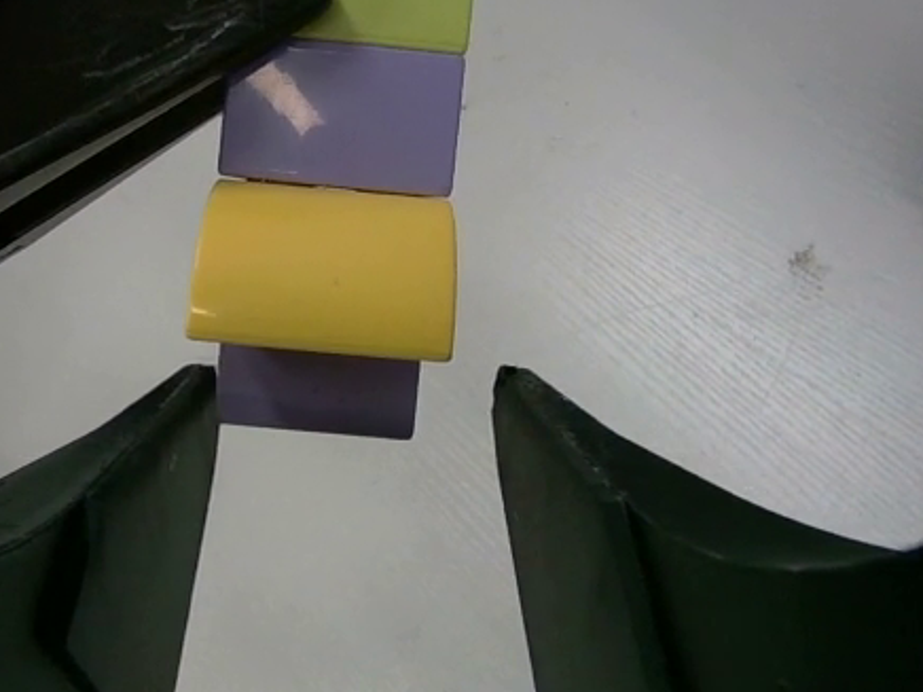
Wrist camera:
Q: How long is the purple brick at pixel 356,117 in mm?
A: 32 mm
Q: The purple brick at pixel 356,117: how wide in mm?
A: 19 mm
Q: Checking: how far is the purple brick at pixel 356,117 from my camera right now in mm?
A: 112 mm
